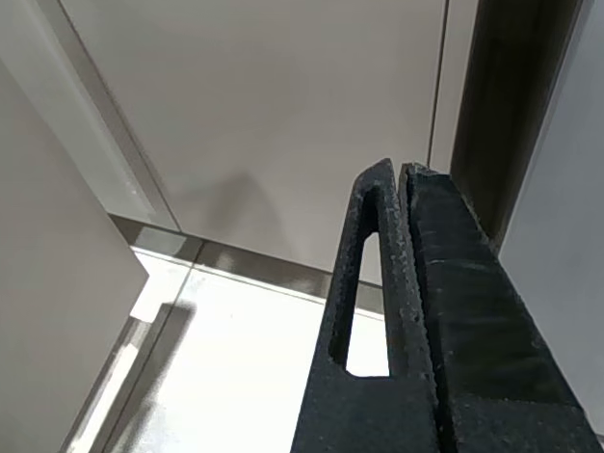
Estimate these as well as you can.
Pixel column 162, row 85 sits 56.2 cm from the camera.
The camera sees pixel column 98, row 124 at a depth of 66.3 cm.
Pixel column 217, row 353 has a depth from the camera of 85.3 cm.
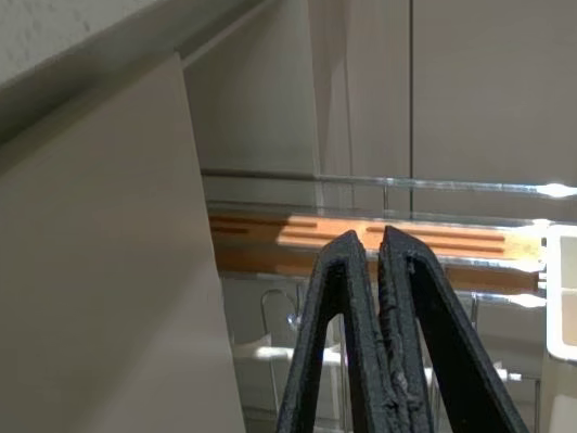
Pixel column 206, row 103 sits 73.6 cm from the camera.
The camera sees pixel column 22, row 423 at a depth of 27.7 cm.
Pixel column 470, row 36 has a depth from the camera of 69.2 cm.
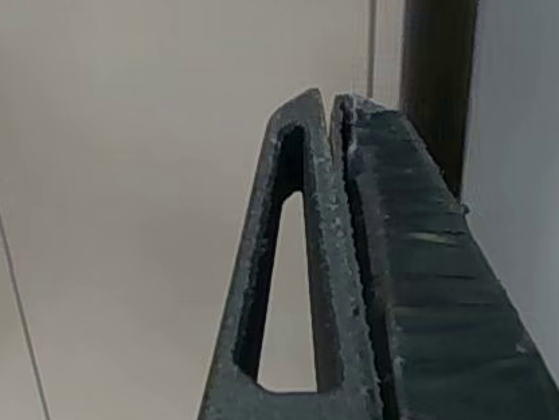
Pixel column 477, row 190 sits 49.2 cm from the camera.
The camera sees pixel column 528, row 132 at a depth of 46.1 cm.
Pixel column 159, row 318 has a depth from the camera of 74.8 cm.
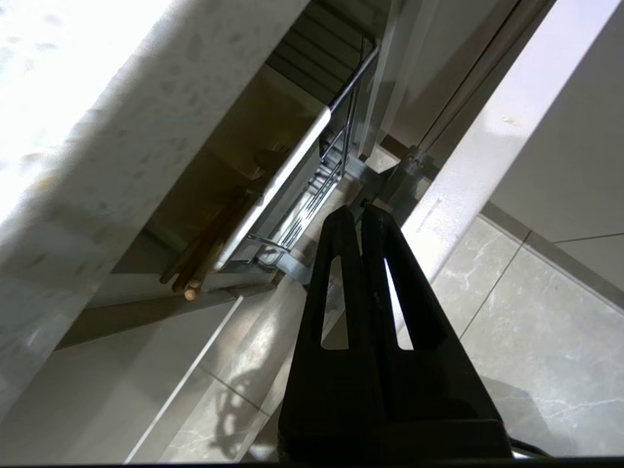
Pixel column 543, row 325 sits 87.9 cm from the camera.
The camera sees pixel column 296, row 96 at a depth of 38.1 cm.
Pixel column 553, row 325 has a depth from the camera of 87.6 cm.
